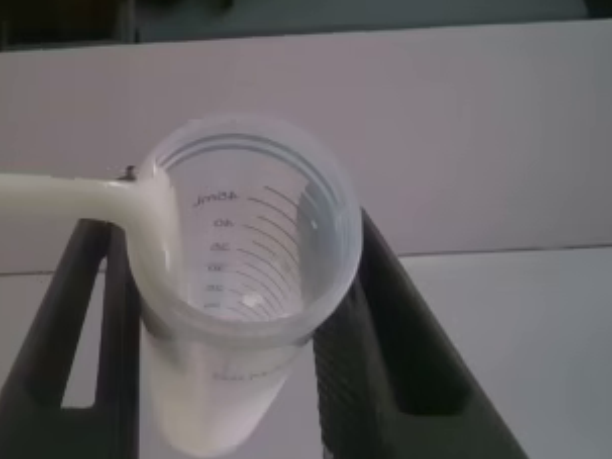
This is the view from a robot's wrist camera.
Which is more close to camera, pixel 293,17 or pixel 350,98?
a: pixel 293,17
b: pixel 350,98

b

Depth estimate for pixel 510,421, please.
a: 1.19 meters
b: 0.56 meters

a

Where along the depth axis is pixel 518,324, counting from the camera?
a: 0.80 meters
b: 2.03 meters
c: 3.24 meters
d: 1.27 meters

d

